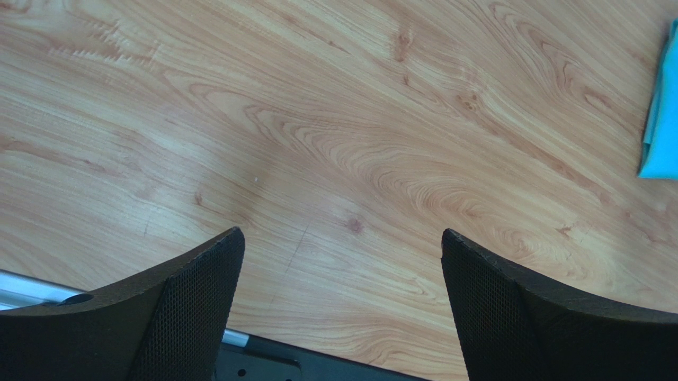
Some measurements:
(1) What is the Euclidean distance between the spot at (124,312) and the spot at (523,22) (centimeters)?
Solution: 42.4 cm
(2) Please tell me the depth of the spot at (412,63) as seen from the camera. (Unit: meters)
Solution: 0.317 m
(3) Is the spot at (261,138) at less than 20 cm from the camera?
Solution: no
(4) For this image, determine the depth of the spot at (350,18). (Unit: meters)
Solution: 0.295 m
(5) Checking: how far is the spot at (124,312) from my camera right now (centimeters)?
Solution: 6.9 cm
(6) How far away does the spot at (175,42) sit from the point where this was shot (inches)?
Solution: 9.9 in
